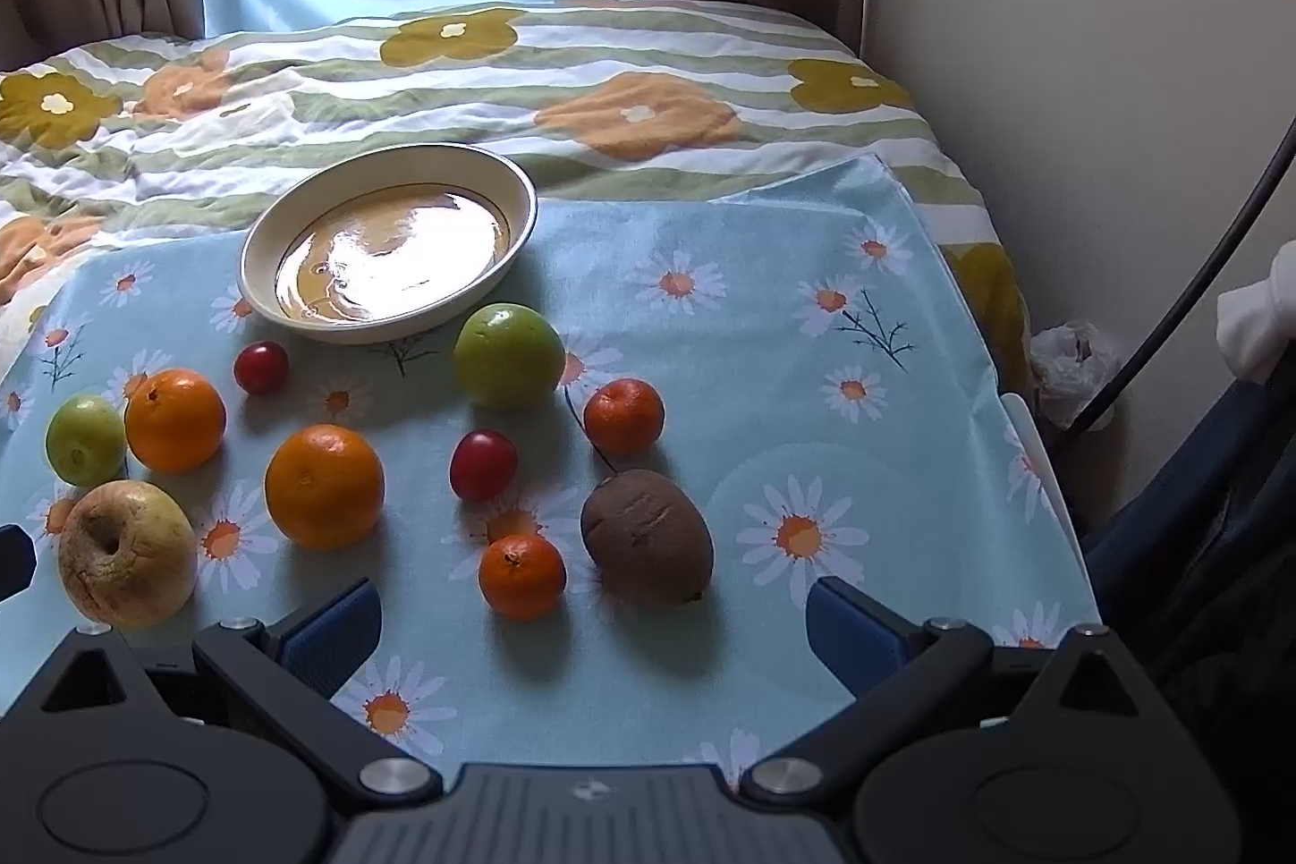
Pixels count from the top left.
Question: Hey, how wide's the brown fruit?
Answer: About 49 mm, judging by the image.

Question: Does the brown fruit or the daisy-print cloth sit farther from the camera?
Answer: Probably the daisy-print cloth.

Question: how far between the daisy-print cloth at [759, 340] and the brown fruit at [646, 537]
Answer: Straight line: 166 mm.

